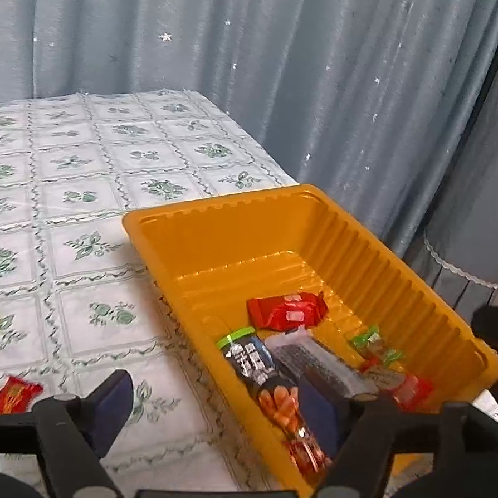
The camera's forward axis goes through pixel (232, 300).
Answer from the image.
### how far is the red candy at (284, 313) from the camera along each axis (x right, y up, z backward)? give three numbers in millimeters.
(57, -30, -346)

